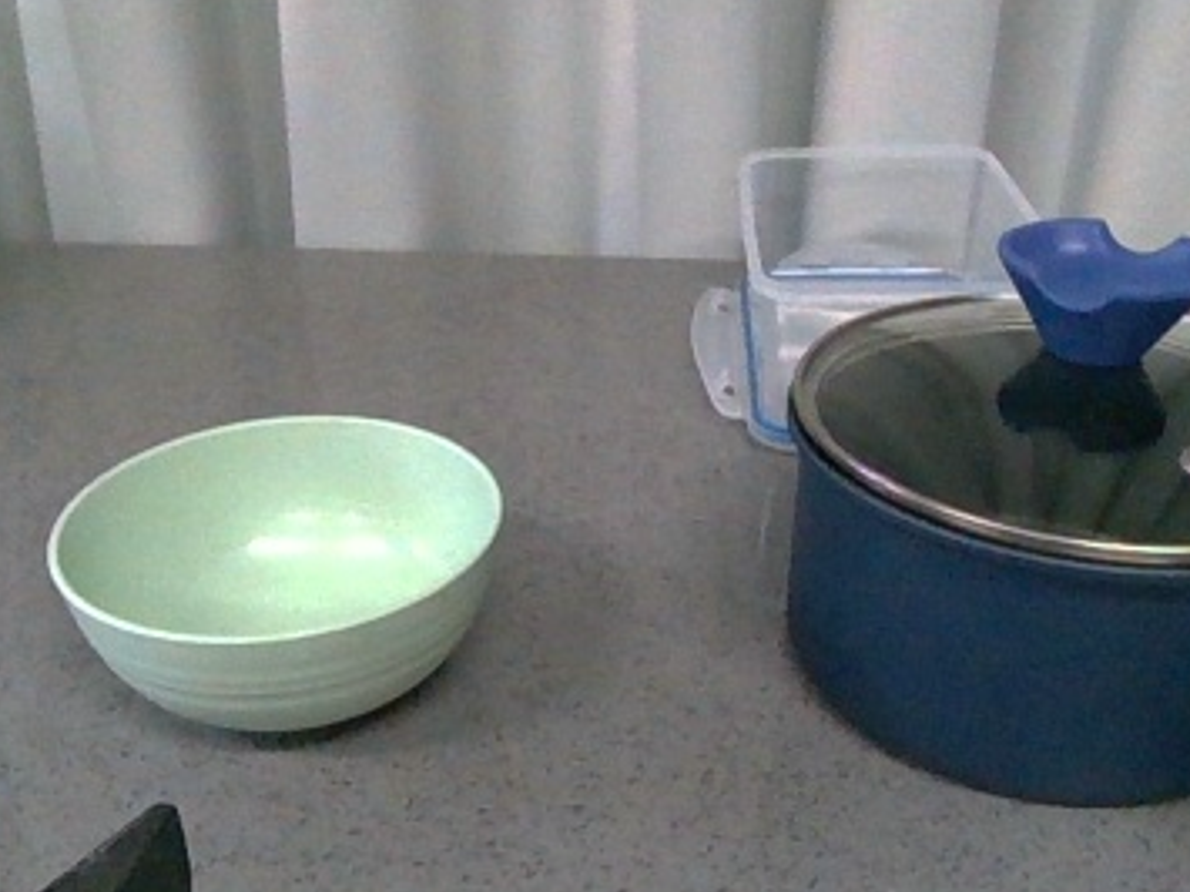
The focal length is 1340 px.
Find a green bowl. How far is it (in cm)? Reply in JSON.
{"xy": [269, 575], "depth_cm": 46.0}
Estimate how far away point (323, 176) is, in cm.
77.2
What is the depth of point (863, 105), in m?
0.715
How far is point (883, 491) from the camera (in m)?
0.356
